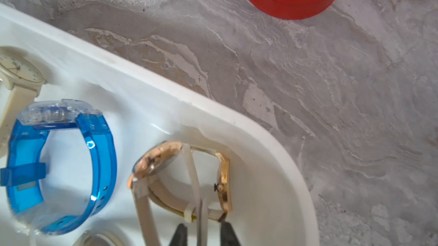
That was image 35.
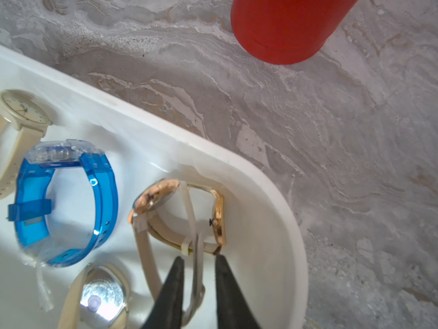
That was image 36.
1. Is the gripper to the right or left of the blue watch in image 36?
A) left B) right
B) right
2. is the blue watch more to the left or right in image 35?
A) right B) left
B) left
